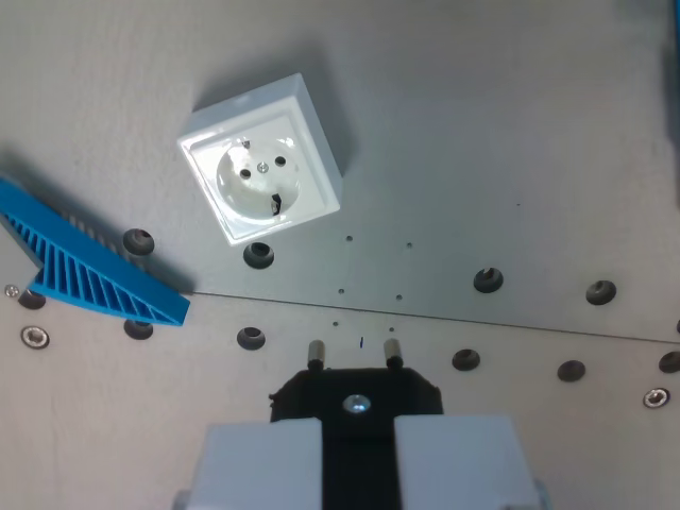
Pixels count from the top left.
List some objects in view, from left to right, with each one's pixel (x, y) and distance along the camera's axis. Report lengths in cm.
1. blue plastic part: [78, 270]; 35.7 cm
2. white power socket: [261, 158]; 31.9 cm

